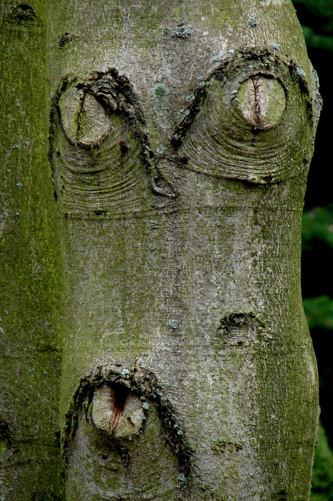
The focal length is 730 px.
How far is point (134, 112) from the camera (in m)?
1.07
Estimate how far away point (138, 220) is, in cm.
107.3
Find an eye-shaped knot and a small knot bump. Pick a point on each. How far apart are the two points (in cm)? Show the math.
Eye-shaped knot: pixel (83, 117), depth ≈ 107.4 cm
Small knot bump: pixel (262, 101), depth ≈ 104.9 cm
Gap across the image ≈ 26.2 cm
Depth gap = 107.4 - 104.9 = 2.5 cm
Distance = sqrt(gap across the image^2 + depth gap^2) = sqrt(26.2^2 + 2.5^2) = 26.3 cm
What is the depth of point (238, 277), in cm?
106.8
